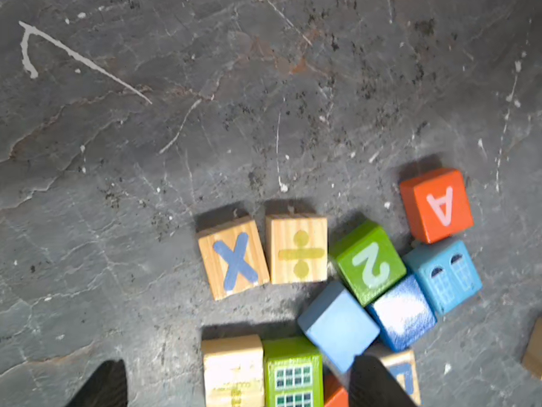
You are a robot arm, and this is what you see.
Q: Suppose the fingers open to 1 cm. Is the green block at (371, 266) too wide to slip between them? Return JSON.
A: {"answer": true}
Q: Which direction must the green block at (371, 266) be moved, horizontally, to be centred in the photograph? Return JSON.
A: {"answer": "left"}
